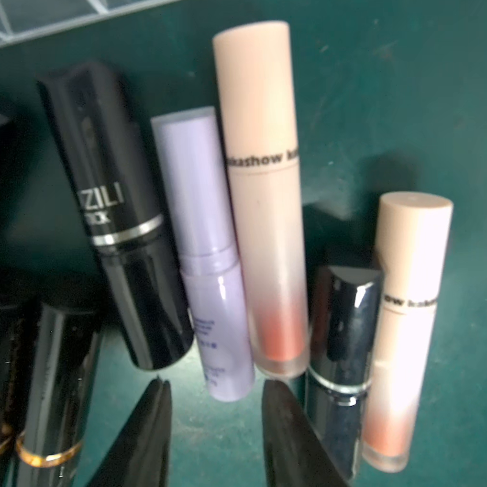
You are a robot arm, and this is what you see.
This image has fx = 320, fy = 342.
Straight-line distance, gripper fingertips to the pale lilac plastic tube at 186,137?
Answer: 71 millimeters.
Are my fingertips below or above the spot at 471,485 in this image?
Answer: Above.
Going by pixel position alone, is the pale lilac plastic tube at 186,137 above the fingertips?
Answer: Yes.
